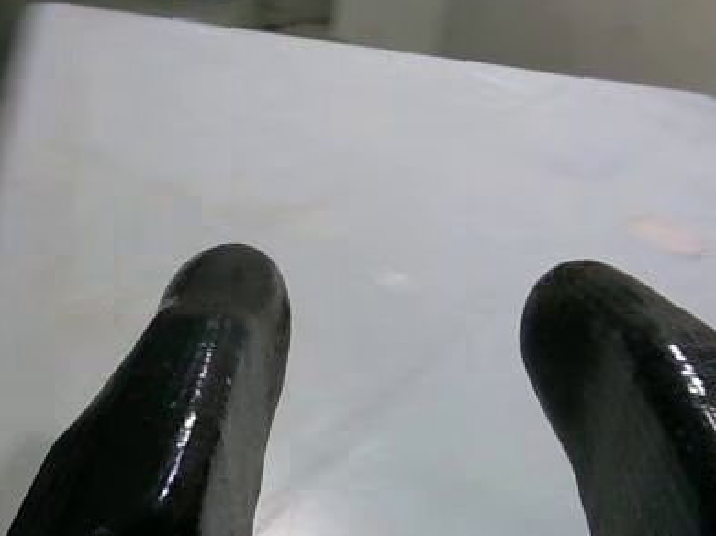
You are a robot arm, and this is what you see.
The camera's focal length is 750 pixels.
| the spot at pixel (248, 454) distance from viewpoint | 3 in |
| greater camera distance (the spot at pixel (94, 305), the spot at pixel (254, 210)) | the spot at pixel (254, 210) |
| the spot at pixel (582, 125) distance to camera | 27 in |
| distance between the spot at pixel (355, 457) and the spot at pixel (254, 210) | 7 in |
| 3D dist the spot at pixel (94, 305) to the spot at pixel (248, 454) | 8 in |
